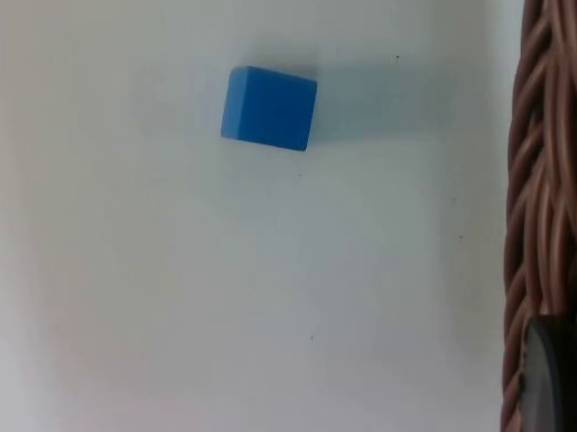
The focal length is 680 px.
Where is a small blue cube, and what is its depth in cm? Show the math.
Position in the image: (268, 108)
Edges: (225, 99), (312, 115)
Size in pixels = √((312 - 225)² + (115 - 99)²) = 88 px
True size ≈ 3.6 cm
Depth = focal length · true size / size in pixels = 680 · 3.6 / 88 = 27.8 cm
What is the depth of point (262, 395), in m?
0.30
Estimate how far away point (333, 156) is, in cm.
30.9
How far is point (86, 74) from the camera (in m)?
0.27
